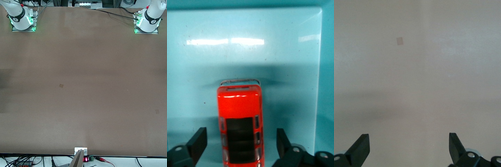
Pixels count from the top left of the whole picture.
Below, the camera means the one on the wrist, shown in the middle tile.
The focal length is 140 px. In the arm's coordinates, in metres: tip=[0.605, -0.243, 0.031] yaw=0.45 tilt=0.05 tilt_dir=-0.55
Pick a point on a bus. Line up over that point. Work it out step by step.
Bus: pixel (240, 111)
Spot straight below the gripper: (242, 133)
Offset right in the picture ≈ -0.001 m
Offset up in the picture ≈ 0.037 m
Picture right, in the arm's axes = (cos(yaw), sin(yaw)) = (cos(0.45), sin(0.45)) = (0.900, 0.435)
Picture up, in the arm's axes = (-sin(yaw), cos(yaw)) = (-0.435, 0.900)
Move = offset right × picture right + offset up × picture up = -0.001 × (0.900, 0.435) + 0.037 × (-0.435, 0.900) = (-0.017, 0.033) m
New position = tip + move = (0.605, -0.243) + (-0.017, 0.033) = (0.588, -0.210) m
Length of the move = √((-0.017)² + 0.033²) = 0.037 m
Lined up before the move (within 0.02 m)? 0.037 ≥ 0.02, so no
